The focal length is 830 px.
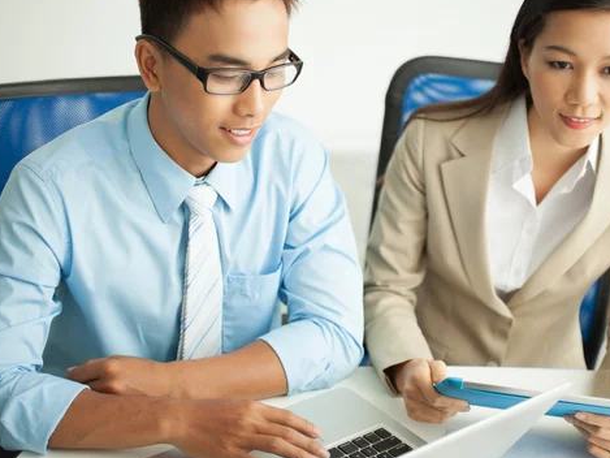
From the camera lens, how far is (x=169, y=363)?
1.27m

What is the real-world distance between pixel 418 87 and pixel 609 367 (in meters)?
0.75

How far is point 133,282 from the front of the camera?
1.42 metres

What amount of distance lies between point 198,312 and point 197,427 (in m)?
0.34

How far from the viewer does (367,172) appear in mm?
3991

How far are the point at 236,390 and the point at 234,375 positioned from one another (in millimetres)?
24

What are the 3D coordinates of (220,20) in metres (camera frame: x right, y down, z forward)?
(-0.13, -0.33, 1.30)

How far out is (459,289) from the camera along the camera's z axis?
1.75 m

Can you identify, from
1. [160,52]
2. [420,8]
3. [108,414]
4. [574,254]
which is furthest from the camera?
[420,8]

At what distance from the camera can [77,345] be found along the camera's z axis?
4.92ft

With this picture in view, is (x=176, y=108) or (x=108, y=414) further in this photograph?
(x=176, y=108)

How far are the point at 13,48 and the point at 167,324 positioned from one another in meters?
2.28

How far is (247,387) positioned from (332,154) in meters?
2.71

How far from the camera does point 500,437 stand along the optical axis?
1022 mm

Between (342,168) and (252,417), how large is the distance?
2904 mm

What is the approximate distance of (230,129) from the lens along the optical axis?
136 centimetres

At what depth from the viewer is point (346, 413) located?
1.29 meters

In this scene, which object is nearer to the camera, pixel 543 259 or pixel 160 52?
pixel 160 52

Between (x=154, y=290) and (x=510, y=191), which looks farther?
(x=510, y=191)

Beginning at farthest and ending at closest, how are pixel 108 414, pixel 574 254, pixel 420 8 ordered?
pixel 420 8 > pixel 574 254 > pixel 108 414

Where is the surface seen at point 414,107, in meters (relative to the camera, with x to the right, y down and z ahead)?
(0.25, -0.28, 1.92)

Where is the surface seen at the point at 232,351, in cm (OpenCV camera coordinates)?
(-13, 21, 144)

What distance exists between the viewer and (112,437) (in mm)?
1143
